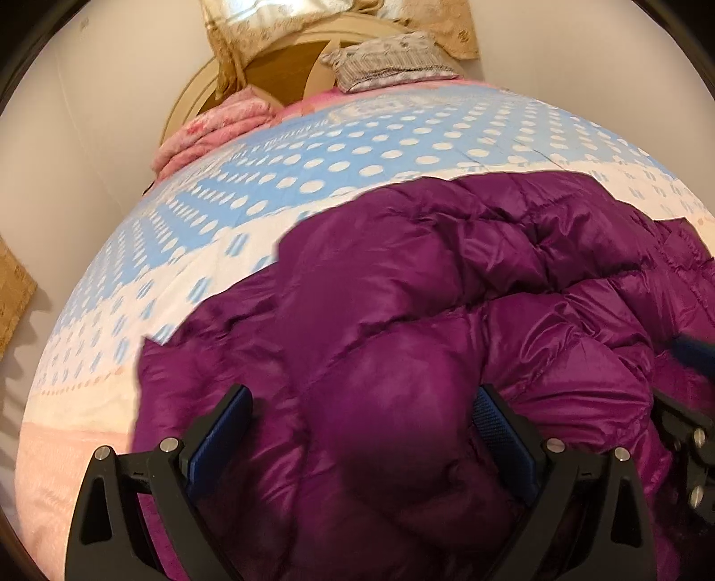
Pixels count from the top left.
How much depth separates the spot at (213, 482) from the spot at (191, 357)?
Approx. 69 millimetres.
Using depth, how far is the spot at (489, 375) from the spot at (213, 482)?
Approx. 106 millimetres.
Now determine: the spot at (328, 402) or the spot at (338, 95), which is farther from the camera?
The spot at (338, 95).
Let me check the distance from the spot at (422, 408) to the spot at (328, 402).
Approx. 35 millimetres.
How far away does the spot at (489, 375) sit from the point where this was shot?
Approx. 97 millimetres.
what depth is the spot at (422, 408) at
Approx. 78 millimetres.
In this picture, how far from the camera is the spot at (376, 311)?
Approx. 95 millimetres.
